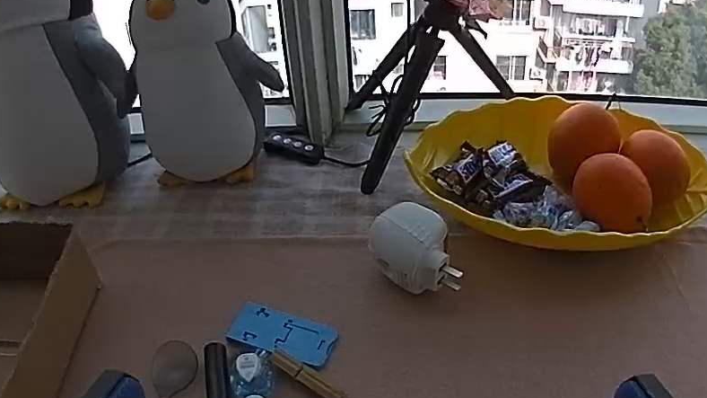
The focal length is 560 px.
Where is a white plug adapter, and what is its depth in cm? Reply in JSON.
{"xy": [414, 250], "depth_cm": 39.9}
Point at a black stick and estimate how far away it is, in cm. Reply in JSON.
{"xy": [216, 378], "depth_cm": 35.4}
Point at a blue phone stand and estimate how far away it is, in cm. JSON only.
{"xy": [283, 333], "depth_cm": 39.3}
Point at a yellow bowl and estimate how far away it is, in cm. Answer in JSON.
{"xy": [699, 203], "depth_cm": 45.7}
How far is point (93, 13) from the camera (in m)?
0.507
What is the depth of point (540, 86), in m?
0.640
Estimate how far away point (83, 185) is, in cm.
53.3
